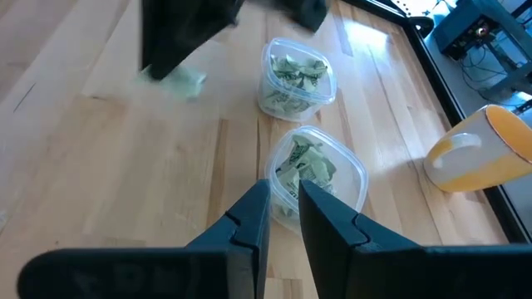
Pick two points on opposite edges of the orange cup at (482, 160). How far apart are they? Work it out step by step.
Actual size: about 8.7 cm
Endpoints: (466, 117), (492, 186)
Size in the image = sqrt((492 - 466)^2 + (186 - 117)^2) = 74 px
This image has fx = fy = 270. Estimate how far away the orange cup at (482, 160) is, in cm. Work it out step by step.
Depth = focal length * actual size / size in the image = 270 * 8.7 / 74 = 31.7 cm
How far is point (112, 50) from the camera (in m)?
0.289
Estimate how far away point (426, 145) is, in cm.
41.2
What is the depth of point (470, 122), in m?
0.317
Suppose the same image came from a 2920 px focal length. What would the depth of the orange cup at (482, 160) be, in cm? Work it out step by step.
Depth = focal length * actual size / size in the image = 2920 * 8.7 / 74 = 343.3 cm
